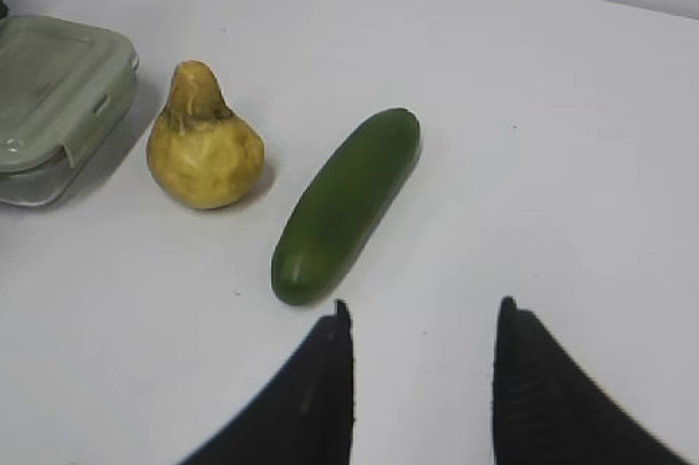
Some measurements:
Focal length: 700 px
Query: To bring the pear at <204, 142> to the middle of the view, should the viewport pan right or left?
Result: Left.
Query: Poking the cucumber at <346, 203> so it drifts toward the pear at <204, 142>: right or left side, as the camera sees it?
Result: Right.
